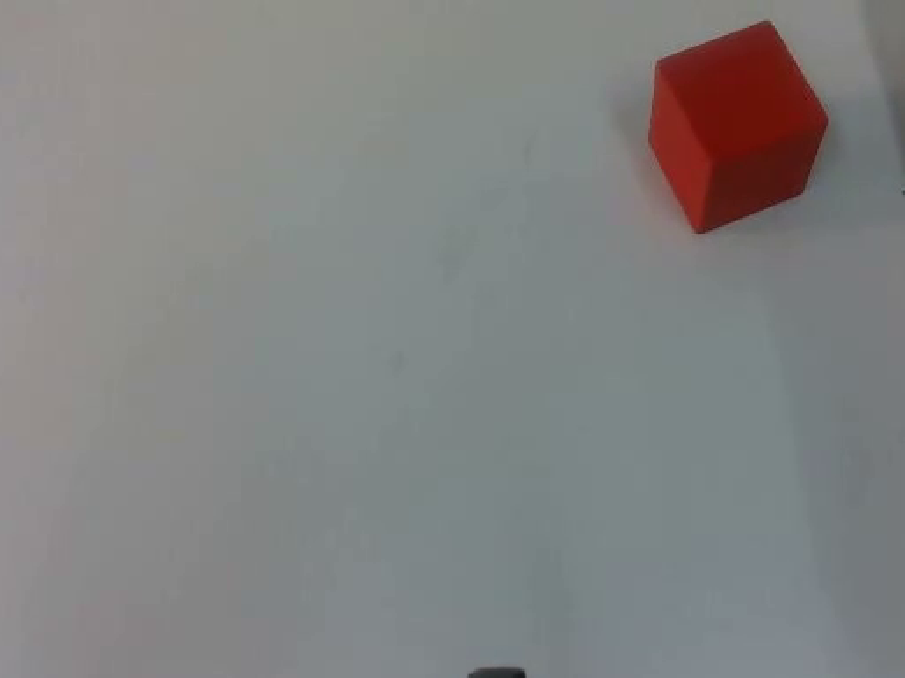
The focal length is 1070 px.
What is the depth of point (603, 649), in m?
0.370
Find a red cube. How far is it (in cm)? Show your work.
Location: (738, 122)
Edge pixels: (703, 43), (769, 204)
Size in the image = sqrt((769 - 703)^2 + (204 - 43)^2) = 174 px
Actual size: about 6.5 cm
Depth = focal length * actual size / size in the image = 1070 * 6.5 / 174 = 40.0 cm
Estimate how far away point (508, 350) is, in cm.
41.2
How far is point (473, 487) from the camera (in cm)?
39.2
